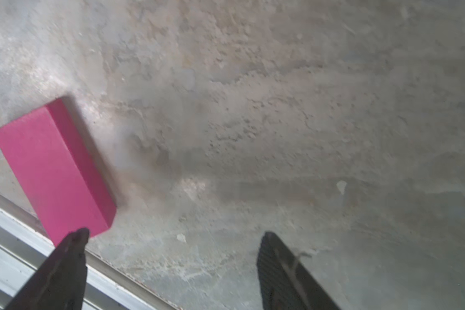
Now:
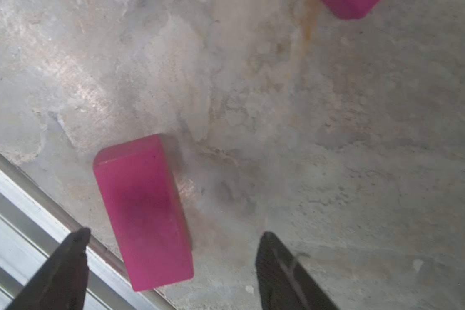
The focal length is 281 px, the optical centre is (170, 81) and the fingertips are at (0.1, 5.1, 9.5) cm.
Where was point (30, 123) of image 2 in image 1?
out of view
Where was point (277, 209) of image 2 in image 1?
[190, 152]
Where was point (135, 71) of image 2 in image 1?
[26, 40]
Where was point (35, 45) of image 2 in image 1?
out of view
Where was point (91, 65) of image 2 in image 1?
out of view
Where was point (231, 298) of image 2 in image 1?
[165, 250]
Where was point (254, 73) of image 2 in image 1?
[137, 21]
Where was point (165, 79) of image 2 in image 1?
[55, 42]
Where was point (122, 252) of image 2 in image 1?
[38, 214]
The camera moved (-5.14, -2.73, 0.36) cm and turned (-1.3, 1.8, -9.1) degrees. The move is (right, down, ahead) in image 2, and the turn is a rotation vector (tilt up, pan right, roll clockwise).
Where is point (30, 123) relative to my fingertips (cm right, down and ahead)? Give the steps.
Same point in image 1: out of view, so can't triangulate
Depth ~ 12.7 cm
Right of the camera = (x - centre x) * depth / focal length = (30 - 170) * 12.7 / 281 = -6.3 cm
Down from the camera = (y - centre y) * depth / focal length = (123 - 81) * 12.7 / 281 = 1.9 cm
From the fingertips = (right, down, depth) - fingertips = (-6.3, 1.9, 12.7) - (0.1, 5.1, 9.5) = (-6.4, -3.2, 3.2) cm
Would closing now pinch that exact spot? no
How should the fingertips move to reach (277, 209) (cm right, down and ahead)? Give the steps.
Same point in image 1: (190, 152)
Lens distortion: small
With the camera's turn undone = (190, 152) rotated by (1.3, -1.8, 9.1) degrees = (170, 147)
Parallax in x = 170 - 277 = -107 px
Pixels from centre = 170 - 170 = 0 px
Depth = (focal length * move right - pixels from centre * move ahead) / parallax = (281 * (-5.14) - 0 * 0.36) / (-107) = (-1444.34 - 0) / (-107) = -1444.34 / (-107) = 13.5 cm
Right of the camera ~ 5.2 cm
Down from the camera ~ 5.8 cm
From the fingertips = (right, down, depth) - fingertips = (5.2, 5.8, 13.5) - (0.1, 5.1, 9.5) = (5.1, 0.7, 4.0) cm
Would closing now pinch that exact spot? no
